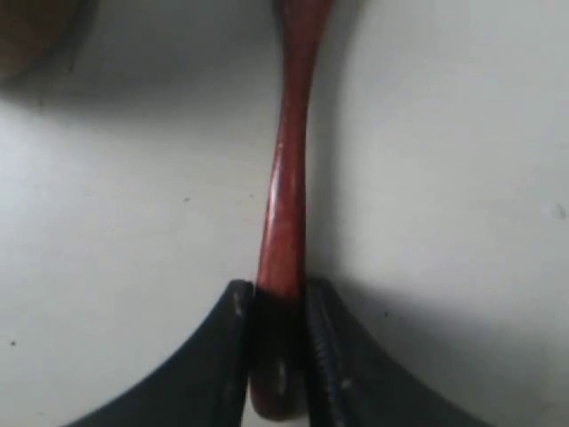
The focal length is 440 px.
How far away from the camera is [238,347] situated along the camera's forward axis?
0.083 meters

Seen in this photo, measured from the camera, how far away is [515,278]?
0.126m

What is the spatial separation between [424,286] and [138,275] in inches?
3.29

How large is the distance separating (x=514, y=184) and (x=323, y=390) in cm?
8.2

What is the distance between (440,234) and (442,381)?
0.042 m

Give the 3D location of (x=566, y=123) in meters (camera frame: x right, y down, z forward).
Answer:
(0.080, -0.021, 0.125)

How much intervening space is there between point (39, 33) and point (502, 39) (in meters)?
0.127

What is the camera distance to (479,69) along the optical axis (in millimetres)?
127

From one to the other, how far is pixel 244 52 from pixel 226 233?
0.176 feet

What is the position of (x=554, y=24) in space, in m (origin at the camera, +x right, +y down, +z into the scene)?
(0.077, -0.049, 0.126)

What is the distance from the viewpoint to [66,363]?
0.131 m

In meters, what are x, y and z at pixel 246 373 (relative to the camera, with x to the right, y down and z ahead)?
(-0.008, 0.040, 0.099)

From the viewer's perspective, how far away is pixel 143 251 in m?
0.130

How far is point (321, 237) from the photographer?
128mm

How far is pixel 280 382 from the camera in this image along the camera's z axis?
0.106 m

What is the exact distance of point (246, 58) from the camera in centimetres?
12.9

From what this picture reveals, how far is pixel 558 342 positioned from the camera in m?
0.125
